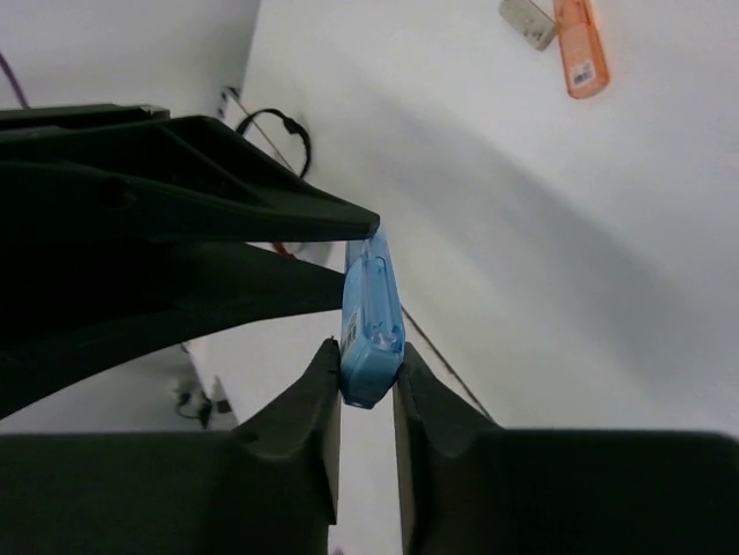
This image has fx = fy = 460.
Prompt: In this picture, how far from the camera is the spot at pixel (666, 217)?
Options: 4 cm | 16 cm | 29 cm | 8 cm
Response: 29 cm

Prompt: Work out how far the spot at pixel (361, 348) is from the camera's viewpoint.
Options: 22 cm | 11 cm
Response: 11 cm

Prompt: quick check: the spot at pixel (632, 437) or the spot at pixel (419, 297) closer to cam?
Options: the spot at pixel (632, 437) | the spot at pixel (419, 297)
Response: the spot at pixel (632, 437)

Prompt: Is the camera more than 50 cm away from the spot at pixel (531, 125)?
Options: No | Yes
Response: No

